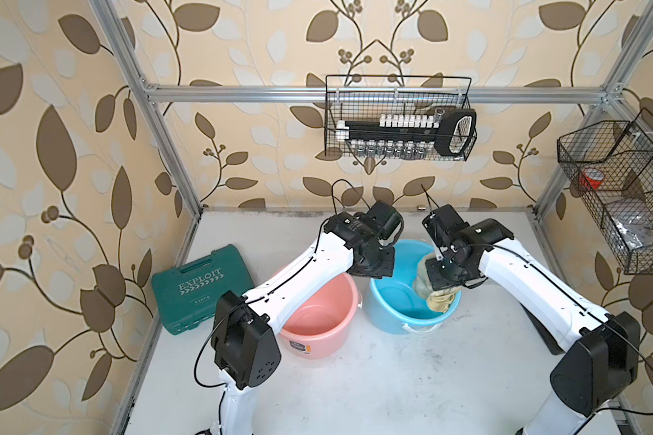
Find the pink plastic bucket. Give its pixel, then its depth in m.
(319, 330), 0.762 m
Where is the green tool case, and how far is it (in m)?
(186, 295), 0.961 m
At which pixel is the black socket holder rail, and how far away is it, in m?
(453, 130), 0.850 m
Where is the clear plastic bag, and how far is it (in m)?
(635, 228), 0.738 m
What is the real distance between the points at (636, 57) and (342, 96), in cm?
69.5
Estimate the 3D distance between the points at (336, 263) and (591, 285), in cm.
84.9
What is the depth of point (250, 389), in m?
0.522
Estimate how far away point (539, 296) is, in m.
0.507
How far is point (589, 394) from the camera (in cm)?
45.8
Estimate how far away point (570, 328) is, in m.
0.468
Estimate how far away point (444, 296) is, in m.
0.816
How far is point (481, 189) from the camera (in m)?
1.196
